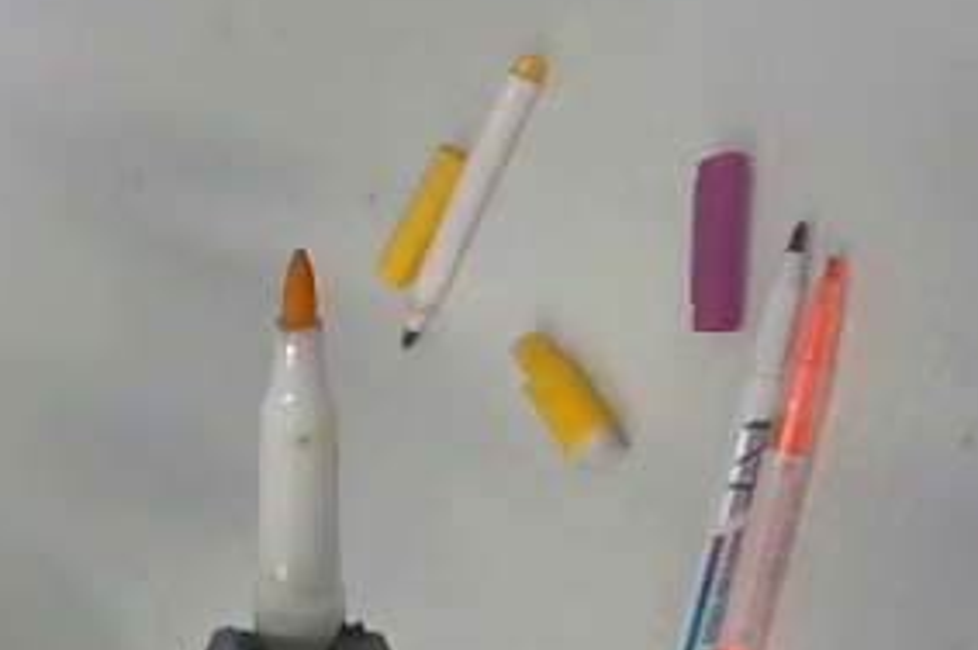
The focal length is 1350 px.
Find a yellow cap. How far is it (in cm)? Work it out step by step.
Pixel: (558, 385)
Edges: (524, 336), (608, 463)
Size in the image = sqrt((608 - 524)**2 + (463 - 336)**2) = 152 px
True size ~ 4.2 cm
Distance from the camera = focal length * true size / size in the image = 1350 * 4.2 / 152 = 37.3 cm
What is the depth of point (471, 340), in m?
0.38
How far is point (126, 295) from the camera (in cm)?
50.3
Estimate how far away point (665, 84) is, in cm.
33.8
